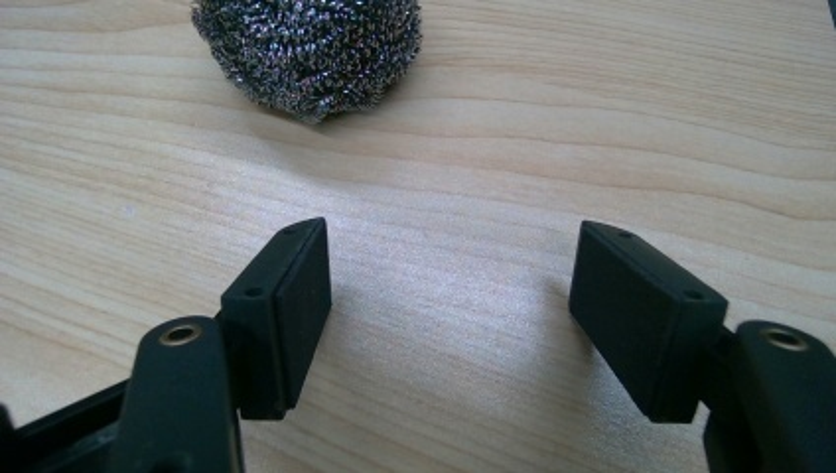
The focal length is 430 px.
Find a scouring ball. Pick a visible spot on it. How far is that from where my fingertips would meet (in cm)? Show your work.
Where the fingertips would meet: at (451, 261), depth ≈ 11.2 cm
Scouring ball: at (314, 54), depth ≈ 11.2 cm
Forward = object depth - fingertip depth = 11.2 - 11.2 = 0.0 cm
Right of the fingertips ≈ -3.6 cm
Down from the fingertips ≈ -5.4 cm
Distance = √(forward² + right² + down²) = √(0.0² + (-3.6)² + (-5.4)²) = 6.5 cm
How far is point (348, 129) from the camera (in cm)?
13.6
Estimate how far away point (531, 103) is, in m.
0.142
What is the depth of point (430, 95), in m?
0.143
